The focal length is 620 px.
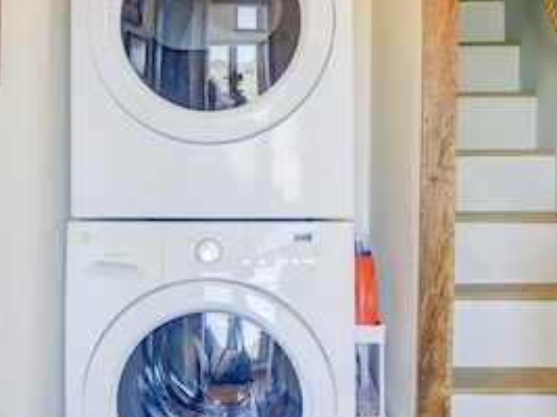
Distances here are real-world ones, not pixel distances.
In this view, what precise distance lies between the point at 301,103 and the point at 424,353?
27.7 inches

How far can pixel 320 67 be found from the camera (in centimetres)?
141

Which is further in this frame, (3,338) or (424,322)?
(424,322)

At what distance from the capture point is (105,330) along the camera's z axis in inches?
56.5

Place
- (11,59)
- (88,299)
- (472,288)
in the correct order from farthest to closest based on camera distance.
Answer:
(472,288)
(88,299)
(11,59)

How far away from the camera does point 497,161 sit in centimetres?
238

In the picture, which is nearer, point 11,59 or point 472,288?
point 11,59

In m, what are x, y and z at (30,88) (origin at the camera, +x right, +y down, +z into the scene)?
(-0.55, -0.27, 1.32)

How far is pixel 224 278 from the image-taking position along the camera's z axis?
1.43 meters

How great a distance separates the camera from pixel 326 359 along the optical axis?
1461mm

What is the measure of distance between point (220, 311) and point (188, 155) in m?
0.37

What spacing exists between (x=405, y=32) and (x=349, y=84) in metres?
0.36

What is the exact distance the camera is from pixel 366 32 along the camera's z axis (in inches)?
86.5

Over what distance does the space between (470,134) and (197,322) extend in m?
1.53

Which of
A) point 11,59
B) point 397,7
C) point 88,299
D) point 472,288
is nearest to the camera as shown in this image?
point 11,59

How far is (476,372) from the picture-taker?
2.03m

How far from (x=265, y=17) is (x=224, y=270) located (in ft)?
2.02

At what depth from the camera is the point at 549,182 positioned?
2408mm

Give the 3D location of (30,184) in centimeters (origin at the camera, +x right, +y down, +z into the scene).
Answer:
(-55, -6, 135)

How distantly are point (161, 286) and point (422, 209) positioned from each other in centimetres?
67

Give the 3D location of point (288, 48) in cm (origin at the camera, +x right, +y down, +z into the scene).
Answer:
(2, -39, 146)

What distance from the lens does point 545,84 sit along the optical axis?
7.93 feet

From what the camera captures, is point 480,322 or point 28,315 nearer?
point 28,315
